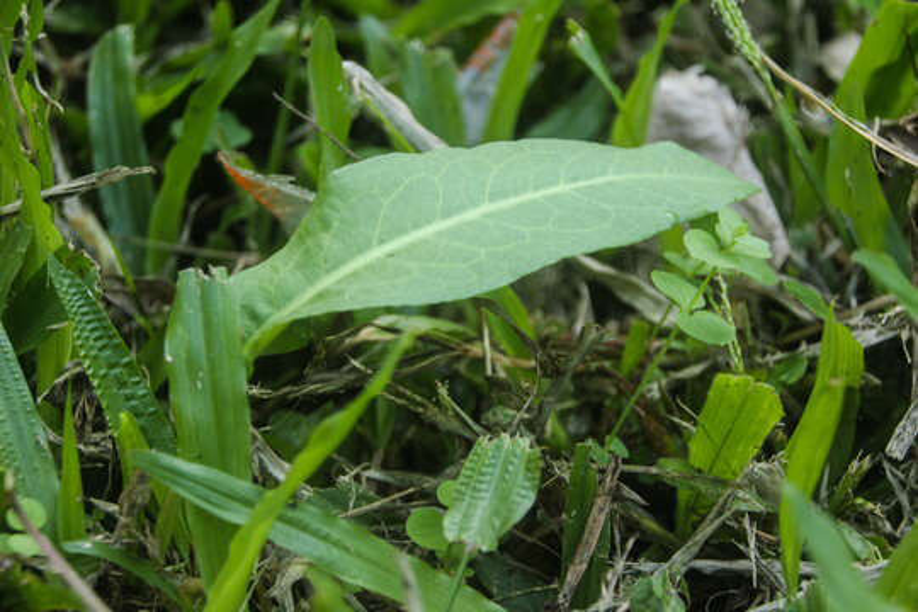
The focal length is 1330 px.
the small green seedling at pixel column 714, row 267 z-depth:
22 cm
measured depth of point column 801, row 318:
26 cm
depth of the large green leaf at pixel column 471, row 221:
21 cm
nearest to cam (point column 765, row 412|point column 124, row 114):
Point column 765, row 412
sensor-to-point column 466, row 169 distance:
22 cm
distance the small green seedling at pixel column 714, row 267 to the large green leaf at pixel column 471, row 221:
4 cm
